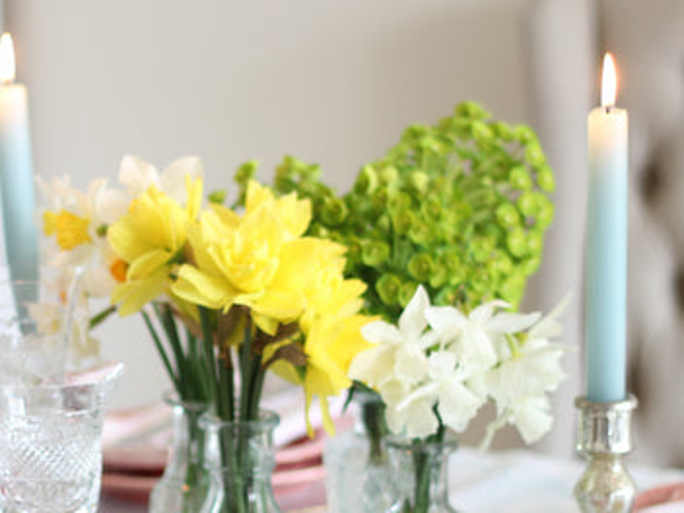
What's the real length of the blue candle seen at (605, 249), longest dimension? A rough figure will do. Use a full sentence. In the real world, the longest dimension of the blue candle seen at (605, 249) is about 0.2 m.
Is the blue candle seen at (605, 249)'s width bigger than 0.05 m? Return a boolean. False
